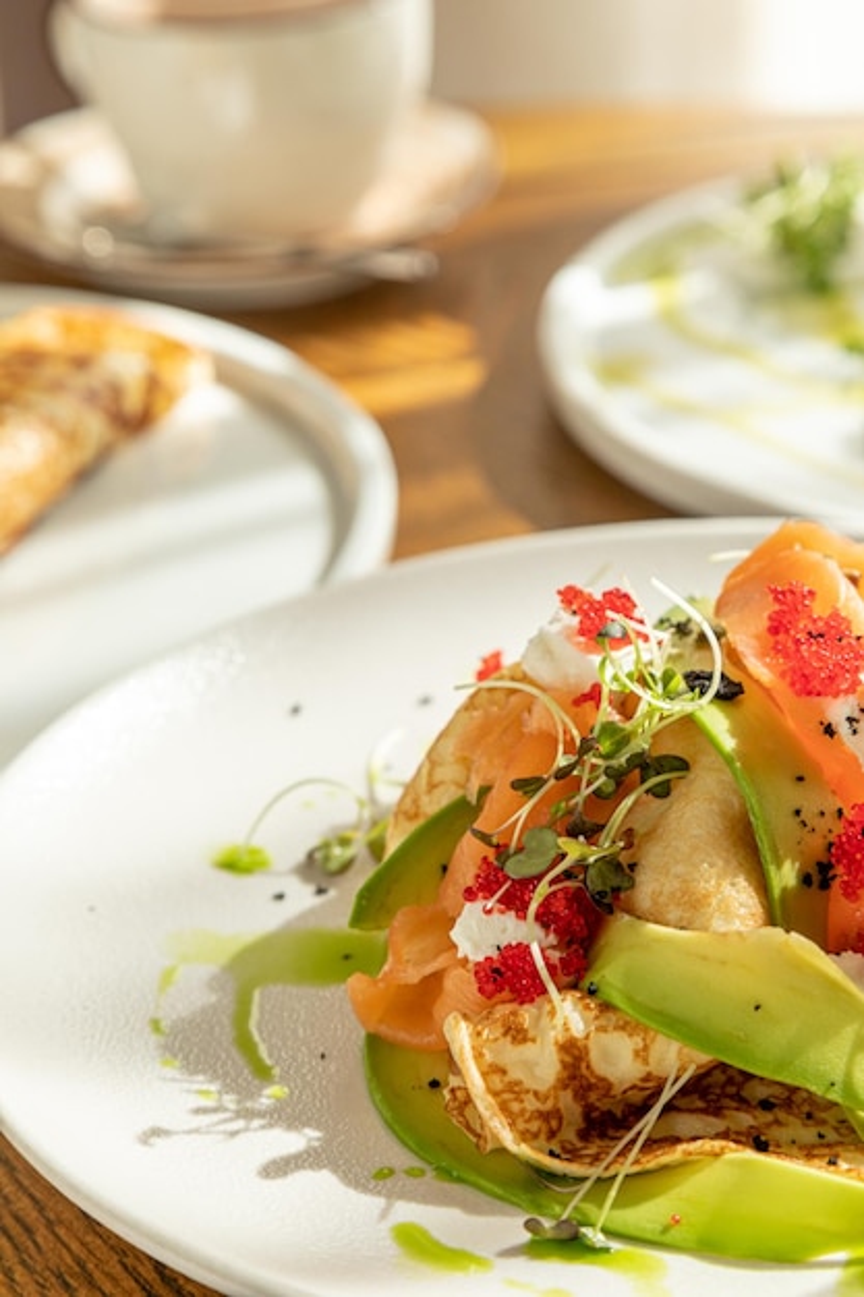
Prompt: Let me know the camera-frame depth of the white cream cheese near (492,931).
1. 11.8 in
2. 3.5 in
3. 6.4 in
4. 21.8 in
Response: 4

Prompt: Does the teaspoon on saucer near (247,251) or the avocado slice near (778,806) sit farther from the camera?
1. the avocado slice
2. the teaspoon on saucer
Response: 2

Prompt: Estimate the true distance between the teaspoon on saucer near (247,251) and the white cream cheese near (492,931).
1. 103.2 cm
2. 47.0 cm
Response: 2

